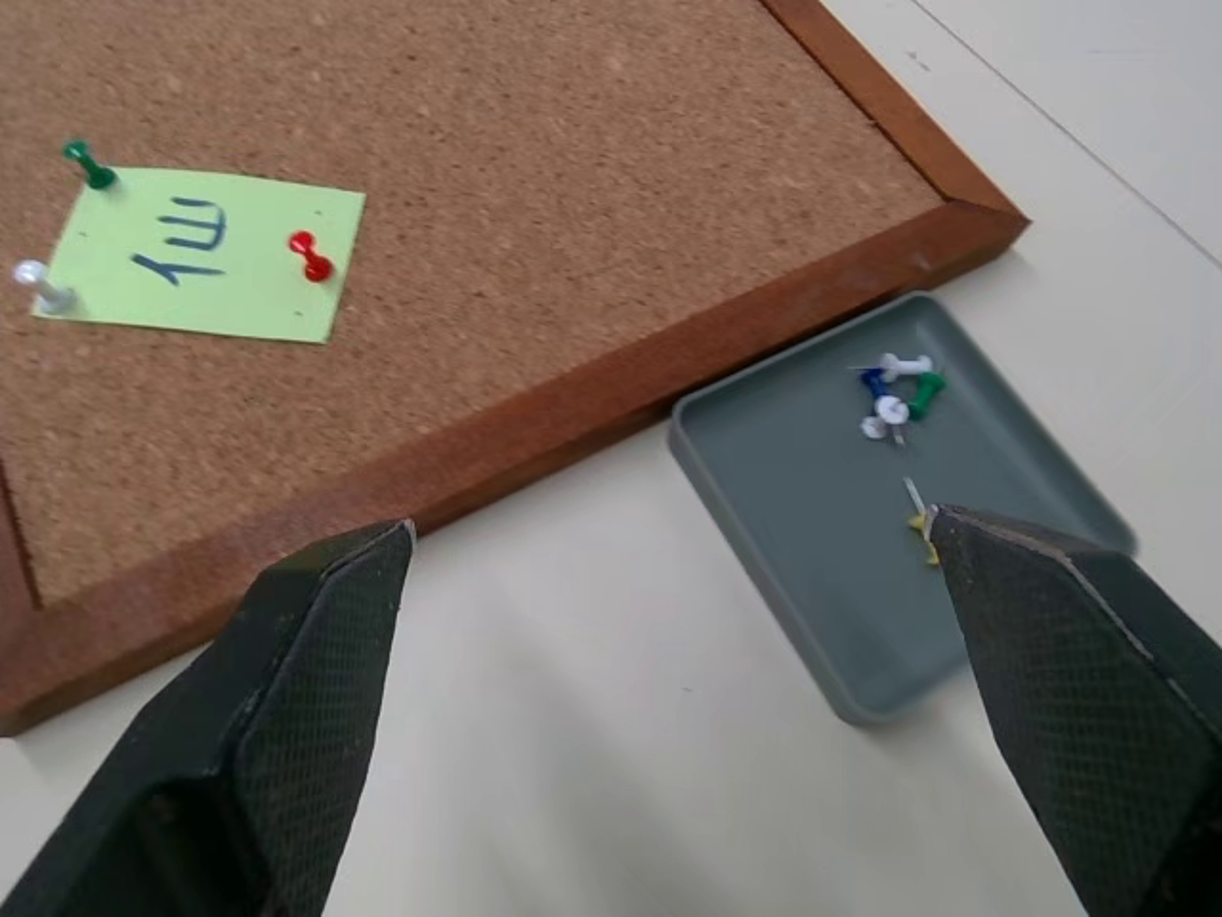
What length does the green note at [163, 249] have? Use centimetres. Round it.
Roughly 7 cm
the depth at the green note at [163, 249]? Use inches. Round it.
Roughly 8 in
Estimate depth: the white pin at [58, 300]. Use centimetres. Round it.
Roughly 19 cm
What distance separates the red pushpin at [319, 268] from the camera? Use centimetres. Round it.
Roughly 20 cm
